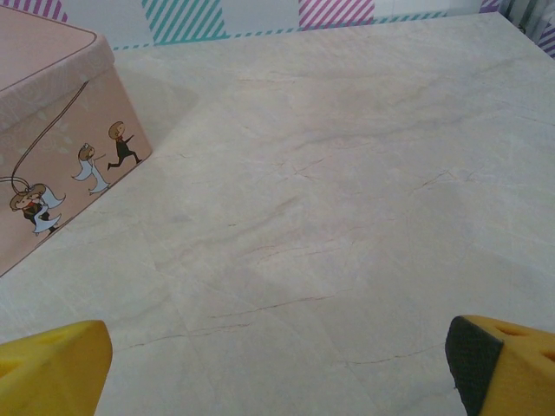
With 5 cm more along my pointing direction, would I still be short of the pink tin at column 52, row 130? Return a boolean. True
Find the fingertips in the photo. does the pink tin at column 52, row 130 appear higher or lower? Higher.
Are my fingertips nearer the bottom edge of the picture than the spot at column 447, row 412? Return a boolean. False.
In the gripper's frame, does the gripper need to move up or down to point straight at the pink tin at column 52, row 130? Up.
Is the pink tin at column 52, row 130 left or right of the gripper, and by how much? 0.126 m to the left.
